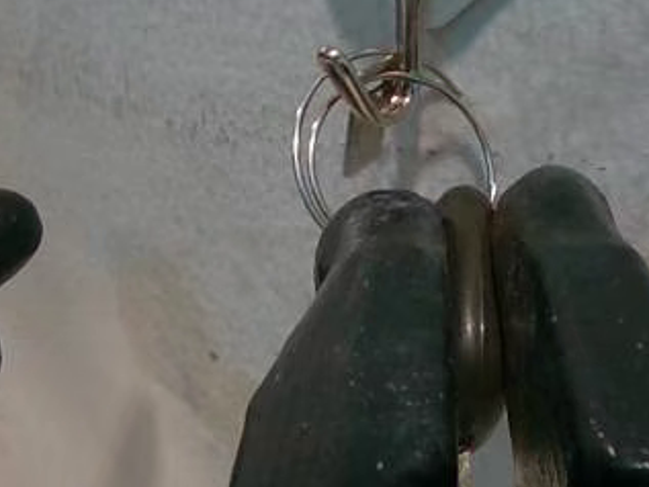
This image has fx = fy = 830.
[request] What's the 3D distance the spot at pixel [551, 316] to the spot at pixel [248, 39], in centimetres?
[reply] 10.5 cm
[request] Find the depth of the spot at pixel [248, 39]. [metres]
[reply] 0.158 m
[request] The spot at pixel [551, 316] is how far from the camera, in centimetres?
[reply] 7.0 cm
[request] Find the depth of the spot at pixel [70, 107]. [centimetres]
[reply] 22.2 cm
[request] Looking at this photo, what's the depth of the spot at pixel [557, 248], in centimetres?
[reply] 8.6 cm
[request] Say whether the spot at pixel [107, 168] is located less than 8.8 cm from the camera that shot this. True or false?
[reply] false
